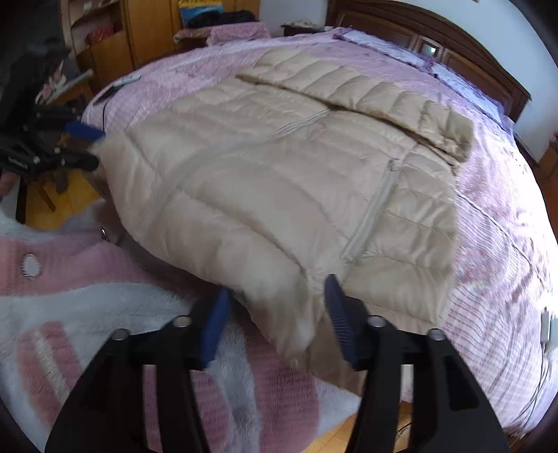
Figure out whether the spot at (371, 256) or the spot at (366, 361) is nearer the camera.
The spot at (366, 361).

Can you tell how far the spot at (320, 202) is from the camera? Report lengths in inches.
6.7 inches.

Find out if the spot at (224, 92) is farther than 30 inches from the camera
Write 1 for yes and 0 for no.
0

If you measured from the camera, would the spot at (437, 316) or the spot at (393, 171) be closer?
The spot at (437, 316).

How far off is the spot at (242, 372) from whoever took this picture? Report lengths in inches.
5.5 inches.

